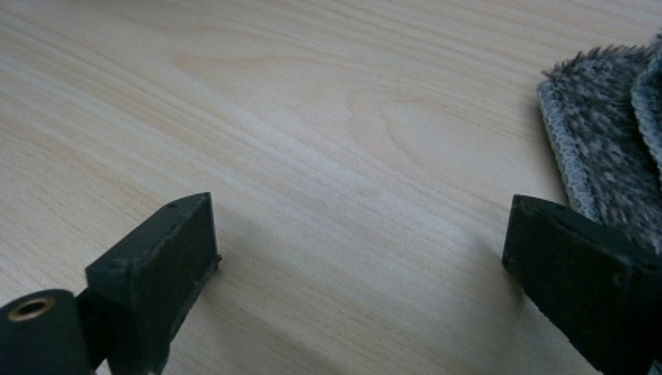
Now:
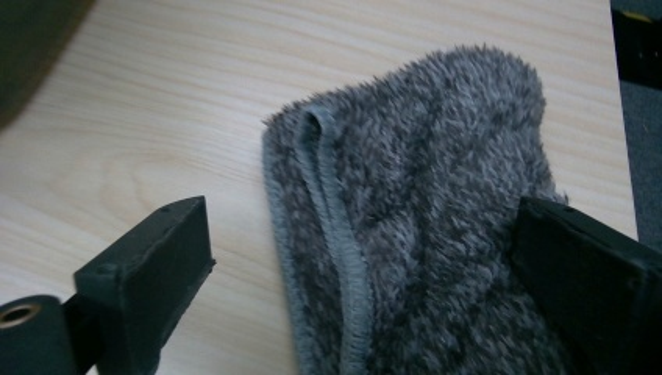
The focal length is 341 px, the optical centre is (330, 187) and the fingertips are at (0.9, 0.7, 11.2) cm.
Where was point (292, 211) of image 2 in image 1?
[602, 173]
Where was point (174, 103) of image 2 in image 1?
[416, 48]
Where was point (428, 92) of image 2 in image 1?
out of view
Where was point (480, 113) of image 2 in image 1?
out of view
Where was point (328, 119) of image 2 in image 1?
out of view
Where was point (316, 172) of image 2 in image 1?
[655, 123]
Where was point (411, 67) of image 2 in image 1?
out of view
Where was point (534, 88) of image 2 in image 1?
out of view
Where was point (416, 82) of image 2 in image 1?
out of view
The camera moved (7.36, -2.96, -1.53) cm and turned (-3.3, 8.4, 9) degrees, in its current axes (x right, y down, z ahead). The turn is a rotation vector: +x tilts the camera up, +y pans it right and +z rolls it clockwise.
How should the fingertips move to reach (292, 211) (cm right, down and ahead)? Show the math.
Same point in image 1: (602, 173)
Lens distortion: small
With the camera's turn undone = (602, 173) rotated by (3.3, -8.4, -9) degrees = (524, 121)
Parallax in x = 524 - 292 = 232 px
Pixels from centre = 524 - 330 = 194 px
Depth = (focal length * move right - pixels from centre * move ahead) / parallax = (341 * 7.36 - 194 * (-1.53)) / 232 = (2509.76 - (-296.82)) / 232 = 2806.58 / 232 = 12.1 cm
Right of the camera = (x - centre x) * depth / focal length = (292 - 330) * 12.1 / 341 = -1.3 cm
Down from the camera = (y - centre y) * depth / focal length = (211 - 187) * 12.1 / 341 = 0.9 cm
From the fingertips = (right, down, depth) - fingertips = (-1.3, 0.9, 12.1) - (0.9, 0.7, 11.2) = (-2.2, 0.2, 0.9) cm
Would the fingertips close on that exact spot? maybe
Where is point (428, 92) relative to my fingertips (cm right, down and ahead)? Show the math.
Same point in image 1: out of view, so can't triangulate
Depth by eye ≈ 12.6 cm
Right of the camera = (x - centre x) * depth / focal length = (428 - 330) * 12.6 / 341 = 3.6 cm
Down from the camera = (y - centre y) * depth / focal length = (92 - 187) * 12.6 / 341 = -3.5 cm
From the fingertips = (right, down, depth) - fingertips = (3.6, -3.5, 12.6) - (0.9, 0.7, 11.2) = (2.7, -4.2, 1.4) cm
Would the fingertips close on that exact spot? no
